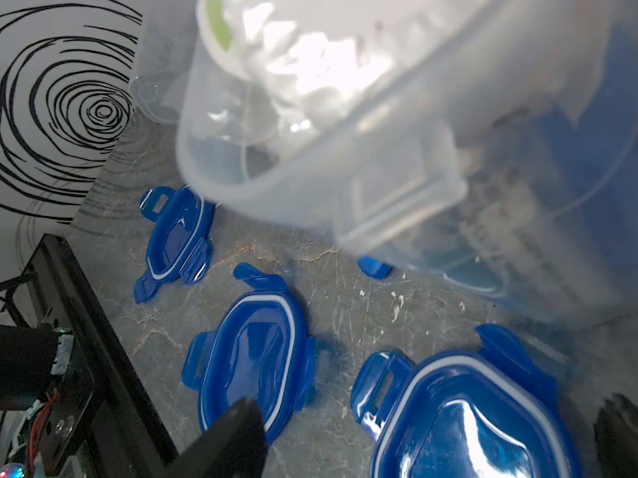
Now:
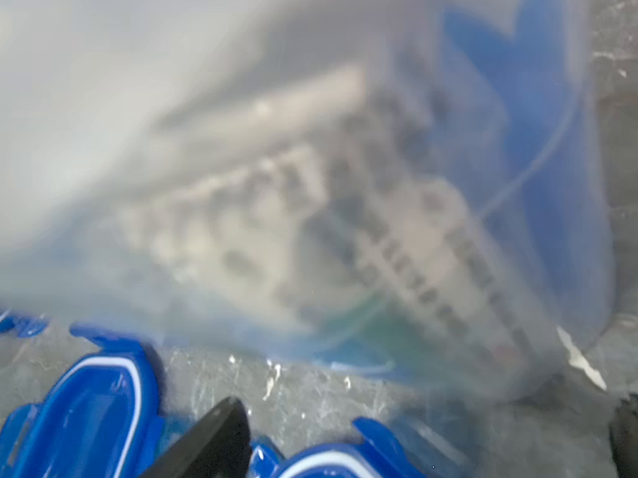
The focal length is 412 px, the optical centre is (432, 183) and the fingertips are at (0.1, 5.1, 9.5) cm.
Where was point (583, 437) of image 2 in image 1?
out of view
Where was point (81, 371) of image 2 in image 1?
[242, 306]
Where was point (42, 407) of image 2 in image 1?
[215, 334]
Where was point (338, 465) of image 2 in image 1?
[463, 365]
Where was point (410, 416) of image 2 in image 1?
[518, 329]
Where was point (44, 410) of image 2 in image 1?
[217, 336]
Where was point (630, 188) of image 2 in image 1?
out of view
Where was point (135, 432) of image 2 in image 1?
[293, 348]
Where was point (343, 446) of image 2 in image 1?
[465, 351]
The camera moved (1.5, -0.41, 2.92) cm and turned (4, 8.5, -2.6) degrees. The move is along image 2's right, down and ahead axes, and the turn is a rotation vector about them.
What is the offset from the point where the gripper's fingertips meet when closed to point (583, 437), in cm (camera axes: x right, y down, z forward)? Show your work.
Match in image 1: out of view, so can't triangulate
Depth by eye: about 11.4 cm
Right of the camera: about 4.2 cm
Down from the camera: about 6.6 cm
Offset = (right, down, depth) - fingertips = (4.2, 6.6, 11.4) - (0.1, 5.1, 9.5) = (4.1, 1.5, 1.9) cm
Would the fingertips close on that exact spot? no
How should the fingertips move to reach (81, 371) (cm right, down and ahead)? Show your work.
Match in image 1: (242, 306)
Lens distortion: small
With the camera's turn undone = (242, 306) rotated by (-4, -8.5, 2.6) degrees = (149, 339)
Disparity in x = 149 - 81 = 68 px
Pixels from centre = 149 - 432 = -283 px
Depth = (focal length * move right - pixels from centre * move ahead) / disparity = (412 * 1.5 - (-283) * 2.92) / 68 = (618 - (-826.36)) / 68 = 1444.36 / 68 = 21.2 cm
Right of the camera: about -18.1 cm
Down from the camera: about 9.1 cm
Offset = (right, down, depth) - fingertips = (-18.1, 9.1, 21.2) - (0.1, 5.1, 9.5) = (-18.2, 4.0, 11.7) cm
Would the fingertips close on that exact spot? no
